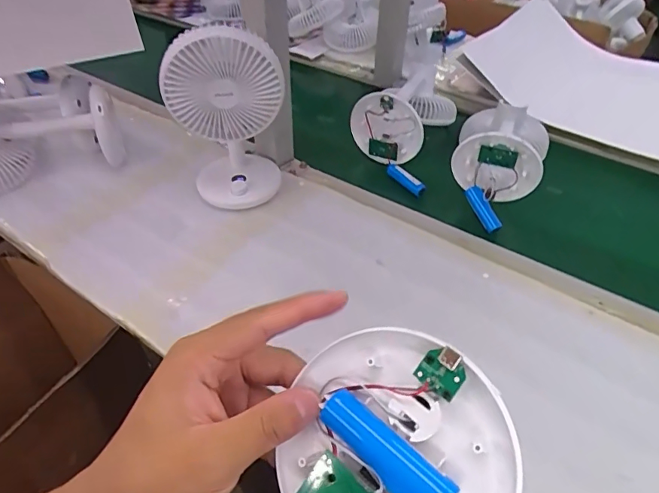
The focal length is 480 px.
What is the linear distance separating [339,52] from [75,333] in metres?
0.82

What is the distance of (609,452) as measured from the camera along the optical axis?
40.1 centimetres

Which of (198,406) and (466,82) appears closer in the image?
(198,406)

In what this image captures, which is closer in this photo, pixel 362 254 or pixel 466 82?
pixel 362 254

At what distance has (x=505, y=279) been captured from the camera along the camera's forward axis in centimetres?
53.9

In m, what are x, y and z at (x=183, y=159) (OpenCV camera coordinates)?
(-0.217, -0.129, 0.716)

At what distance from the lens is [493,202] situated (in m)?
0.65

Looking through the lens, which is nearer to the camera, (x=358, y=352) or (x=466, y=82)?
(x=358, y=352)

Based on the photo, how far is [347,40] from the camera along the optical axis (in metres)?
1.00

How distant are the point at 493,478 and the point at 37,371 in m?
1.09

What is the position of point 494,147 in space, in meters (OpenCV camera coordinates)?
(0.197, -0.118, 0.576)

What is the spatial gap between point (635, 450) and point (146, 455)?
0.39 m

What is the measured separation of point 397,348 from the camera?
0.750 ft

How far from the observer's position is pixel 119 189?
2.412ft

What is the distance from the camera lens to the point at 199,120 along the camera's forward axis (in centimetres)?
56.7

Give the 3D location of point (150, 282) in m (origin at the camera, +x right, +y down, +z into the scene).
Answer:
(-0.209, 0.042, 0.562)

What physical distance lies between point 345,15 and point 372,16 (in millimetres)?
80

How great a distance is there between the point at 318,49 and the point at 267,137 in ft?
1.76

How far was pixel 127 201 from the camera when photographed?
2.337 ft

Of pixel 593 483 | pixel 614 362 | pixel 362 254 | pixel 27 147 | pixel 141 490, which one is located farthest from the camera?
pixel 27 147

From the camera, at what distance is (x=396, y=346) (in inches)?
8.98

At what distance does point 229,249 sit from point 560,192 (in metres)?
0.47

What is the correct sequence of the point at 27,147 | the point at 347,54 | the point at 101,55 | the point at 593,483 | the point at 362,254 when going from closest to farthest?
the point at 593,483 → the point at 362,254 → the point at 101,55 → the point at 27,147 → the point at 347,54
